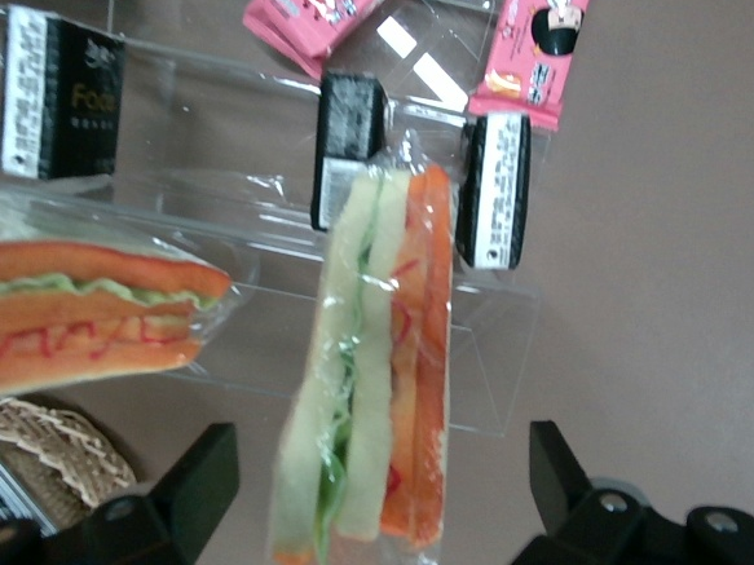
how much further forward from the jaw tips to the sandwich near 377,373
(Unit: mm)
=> approximately 15 millimeters
